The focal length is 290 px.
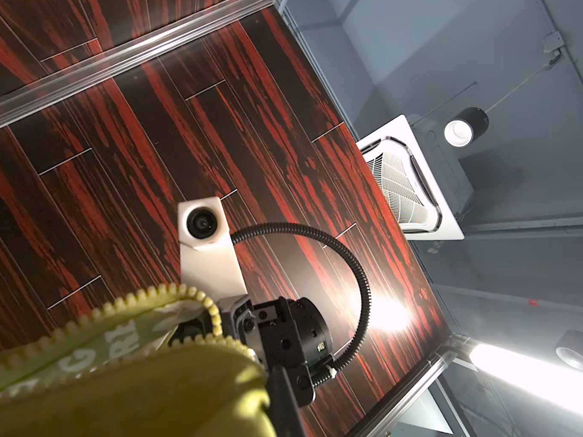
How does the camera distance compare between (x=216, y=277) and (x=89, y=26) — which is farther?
(x=89, y=26)

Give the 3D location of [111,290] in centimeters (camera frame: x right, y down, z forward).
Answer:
(-37.4, 14.0, 55.3)

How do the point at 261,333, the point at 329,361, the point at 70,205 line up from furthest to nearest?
the point at 70,205 > the point at 329,361 > the point at 261,333

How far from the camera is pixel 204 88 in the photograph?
0.660 meters

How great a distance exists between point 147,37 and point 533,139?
2741 mm

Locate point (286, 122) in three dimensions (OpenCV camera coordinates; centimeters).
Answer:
(-1.5, -22.4, 72.1)

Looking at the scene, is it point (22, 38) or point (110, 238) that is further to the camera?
point (110, 238)

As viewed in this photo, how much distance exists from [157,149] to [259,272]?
34.7cm

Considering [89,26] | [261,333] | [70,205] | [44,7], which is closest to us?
[261,333]

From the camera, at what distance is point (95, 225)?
553mm

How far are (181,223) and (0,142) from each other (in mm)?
610

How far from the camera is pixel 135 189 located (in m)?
0.587

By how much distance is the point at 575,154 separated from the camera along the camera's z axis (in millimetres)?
2210

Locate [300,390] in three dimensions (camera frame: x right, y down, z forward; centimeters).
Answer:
(0.4, 9.4, 16.9)

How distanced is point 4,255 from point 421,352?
3.282ft

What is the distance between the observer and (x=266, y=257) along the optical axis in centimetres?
67.4

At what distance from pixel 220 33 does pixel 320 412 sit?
0.901 meters

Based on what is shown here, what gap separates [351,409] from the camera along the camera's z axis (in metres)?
0.737

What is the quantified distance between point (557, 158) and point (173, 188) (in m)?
2.763

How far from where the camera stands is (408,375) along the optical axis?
0.805 meters

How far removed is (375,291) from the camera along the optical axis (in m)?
0.776

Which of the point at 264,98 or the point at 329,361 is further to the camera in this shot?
the point at 264,98

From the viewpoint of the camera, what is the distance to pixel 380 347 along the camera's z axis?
2.546ft
